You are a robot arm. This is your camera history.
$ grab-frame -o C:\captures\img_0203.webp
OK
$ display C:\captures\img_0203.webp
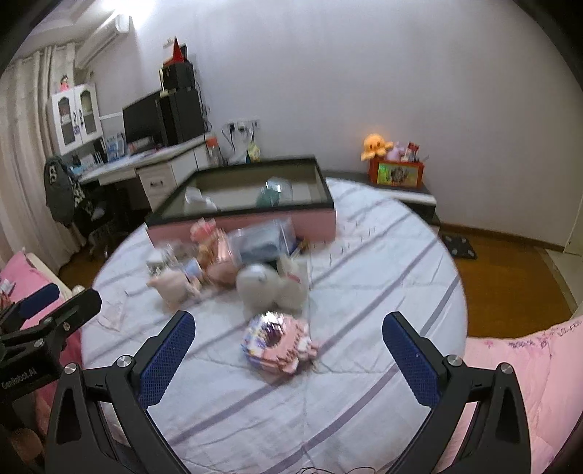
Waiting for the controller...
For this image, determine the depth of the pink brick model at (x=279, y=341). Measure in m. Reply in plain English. Close to 0.177 m.
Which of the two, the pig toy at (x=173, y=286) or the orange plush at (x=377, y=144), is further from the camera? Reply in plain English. The orange plush is the farther one.
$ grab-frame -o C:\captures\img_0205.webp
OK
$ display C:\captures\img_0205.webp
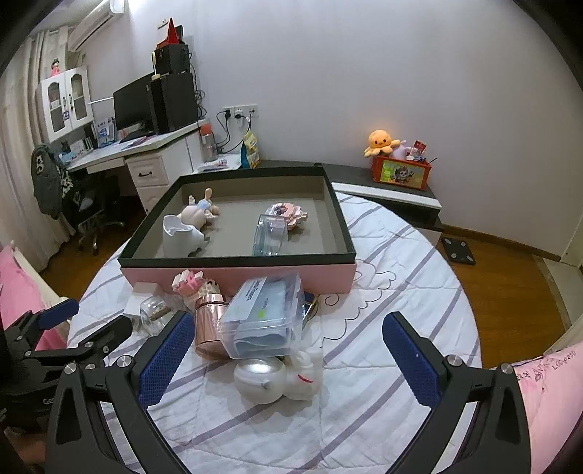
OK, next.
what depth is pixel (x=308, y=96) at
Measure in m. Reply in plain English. It's about 1.109 m away.
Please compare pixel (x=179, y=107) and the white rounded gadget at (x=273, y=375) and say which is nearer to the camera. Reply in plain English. Looks like the white rounded gadget at (x=273, y=375).
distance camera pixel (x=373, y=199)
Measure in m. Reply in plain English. Depth: 1.069 m.
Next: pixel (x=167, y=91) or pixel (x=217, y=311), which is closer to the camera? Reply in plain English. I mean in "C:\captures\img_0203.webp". The nearer one is pixel (x=217, y=311).
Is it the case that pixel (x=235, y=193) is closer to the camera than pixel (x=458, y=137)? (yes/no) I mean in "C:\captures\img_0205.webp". yes
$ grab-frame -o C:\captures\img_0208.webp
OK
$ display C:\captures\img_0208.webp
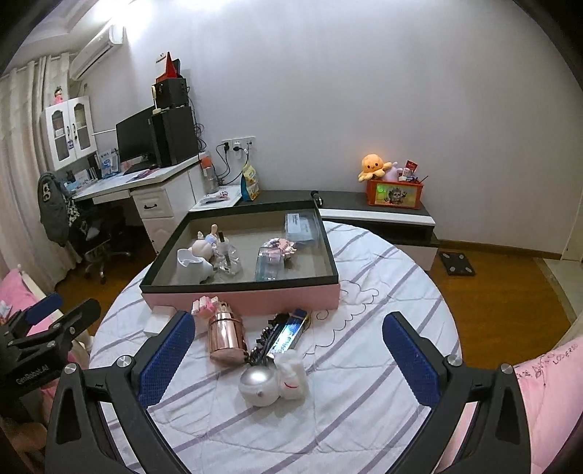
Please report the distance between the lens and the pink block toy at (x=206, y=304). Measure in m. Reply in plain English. Depth: 0.256 m.
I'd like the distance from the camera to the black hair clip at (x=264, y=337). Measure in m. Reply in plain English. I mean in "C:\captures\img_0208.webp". Close to 0.257 m.
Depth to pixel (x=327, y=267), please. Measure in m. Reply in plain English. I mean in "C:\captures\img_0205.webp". It's roughly 0.222 m from the lens.
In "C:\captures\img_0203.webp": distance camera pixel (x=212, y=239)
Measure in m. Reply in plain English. About 0.276 m from the camera.
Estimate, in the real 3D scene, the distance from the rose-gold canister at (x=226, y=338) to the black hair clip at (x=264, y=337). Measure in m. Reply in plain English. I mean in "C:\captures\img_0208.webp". ~0.052 m
